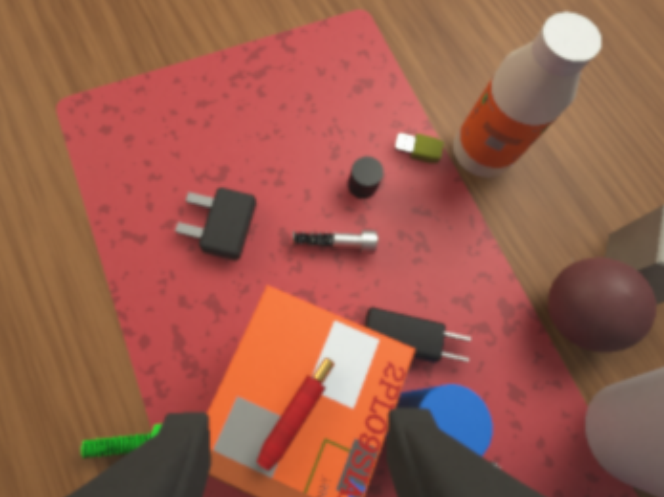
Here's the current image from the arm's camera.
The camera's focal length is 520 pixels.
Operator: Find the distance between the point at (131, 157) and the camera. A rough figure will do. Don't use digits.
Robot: fourteen inches
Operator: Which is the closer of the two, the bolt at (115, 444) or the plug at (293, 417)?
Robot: the plug
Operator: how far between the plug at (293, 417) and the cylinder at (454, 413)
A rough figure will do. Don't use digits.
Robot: three inches
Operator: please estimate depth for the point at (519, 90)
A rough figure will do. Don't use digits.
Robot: eleven inches
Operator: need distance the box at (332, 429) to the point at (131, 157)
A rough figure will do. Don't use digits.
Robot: nine inches
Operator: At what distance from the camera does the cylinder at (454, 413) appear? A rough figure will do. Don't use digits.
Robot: nine inches
